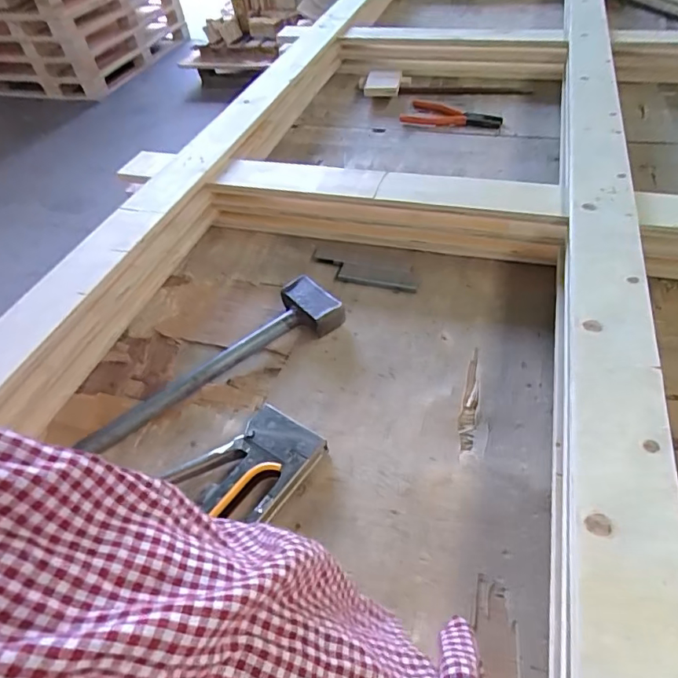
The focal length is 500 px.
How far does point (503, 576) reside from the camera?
401 mm

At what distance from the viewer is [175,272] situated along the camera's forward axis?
2.328 feet

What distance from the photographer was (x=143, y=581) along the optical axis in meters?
0.162

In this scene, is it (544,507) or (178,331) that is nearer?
(544,507)

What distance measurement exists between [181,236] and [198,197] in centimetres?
6.1

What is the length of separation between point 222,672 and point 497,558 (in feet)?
1.010

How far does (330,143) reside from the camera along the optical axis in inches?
35.62

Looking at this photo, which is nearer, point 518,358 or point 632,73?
point 518,358

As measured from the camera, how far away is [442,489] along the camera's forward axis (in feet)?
1.486

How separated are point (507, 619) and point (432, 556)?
7.1cm

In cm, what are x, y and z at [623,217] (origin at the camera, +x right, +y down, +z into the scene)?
(32.9, -14.1, 55.4)

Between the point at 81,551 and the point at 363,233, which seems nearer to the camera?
the point at 81,551

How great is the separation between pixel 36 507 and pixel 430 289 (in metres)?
0.533

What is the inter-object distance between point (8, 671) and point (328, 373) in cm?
44.4

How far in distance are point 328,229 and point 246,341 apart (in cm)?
23.3

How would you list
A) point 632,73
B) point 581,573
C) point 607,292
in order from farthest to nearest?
1. point 632,73
2. point 607,292
3. point 581,573

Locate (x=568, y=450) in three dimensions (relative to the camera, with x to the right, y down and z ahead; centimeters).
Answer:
(18.2, 8.8, 38.6)

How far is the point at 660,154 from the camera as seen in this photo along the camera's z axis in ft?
2.612

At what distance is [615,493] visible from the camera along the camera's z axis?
34.7 cm

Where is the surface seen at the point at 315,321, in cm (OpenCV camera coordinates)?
(-2.7, -2.1, 58.2)

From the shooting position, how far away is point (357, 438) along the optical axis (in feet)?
1.646

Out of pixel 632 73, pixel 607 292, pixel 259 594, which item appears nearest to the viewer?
pixel 259 594

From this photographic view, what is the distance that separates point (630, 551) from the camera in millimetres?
322
